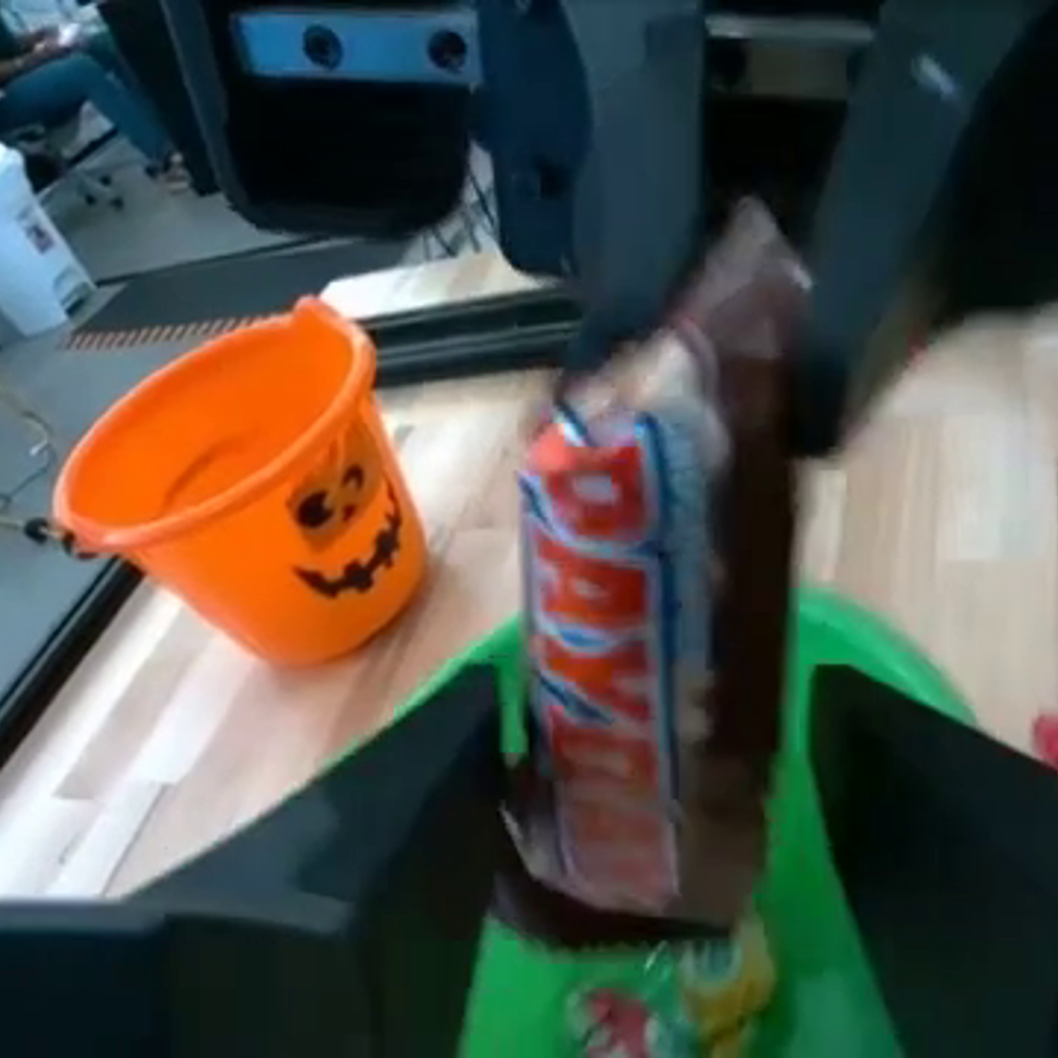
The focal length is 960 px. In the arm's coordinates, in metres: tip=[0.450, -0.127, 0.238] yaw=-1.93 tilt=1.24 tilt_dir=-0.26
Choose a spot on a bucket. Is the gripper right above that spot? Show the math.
Bucket: pixel (312, 559)
Where the gripper would land: below the picture
Error right in the picture ≈ -0.184 m
Error up in the picture ≈ 0.260 m
Picture right, in the arm's axes = (cos(yaw), sin(yaw)) = (cos(-1.93), sin(-1.93)) = (-0.352, -0.936)
Picture up, in the arm's axes = (-sin(yaw), cos(yaw)) = (0.936, -0.352)
Move = error right × picture right + error up × picture up = -0.184 × (-0.352, -0.936) + 0.260 × (0.936, -0.352) = (0.308, 0.081) m
Goal = tip + move = (0.450, -0.127) + (0.308, 0.081) = (0.758, -0.046) m
Length of the move = √(0.308² + 0.081²) = 0.318 m
Lined up (within 0.02 m)? 0.318 ≥ 0.02, so no
